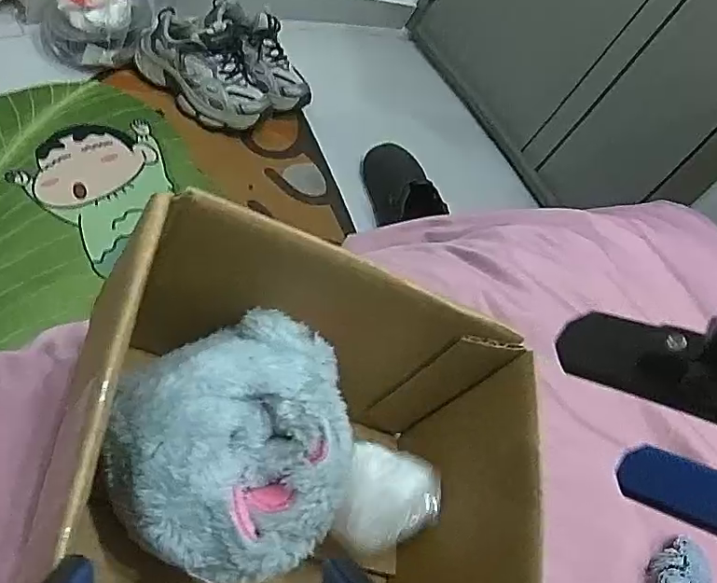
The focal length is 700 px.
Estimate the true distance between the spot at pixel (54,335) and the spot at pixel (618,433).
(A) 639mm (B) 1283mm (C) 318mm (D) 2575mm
(C)
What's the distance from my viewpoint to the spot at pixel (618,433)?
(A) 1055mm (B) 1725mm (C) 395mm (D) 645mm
(C)
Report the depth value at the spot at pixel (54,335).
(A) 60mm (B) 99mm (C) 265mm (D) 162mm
(C)
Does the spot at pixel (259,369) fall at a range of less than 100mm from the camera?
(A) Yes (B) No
(B)
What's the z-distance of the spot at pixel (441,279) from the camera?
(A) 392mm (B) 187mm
(A)
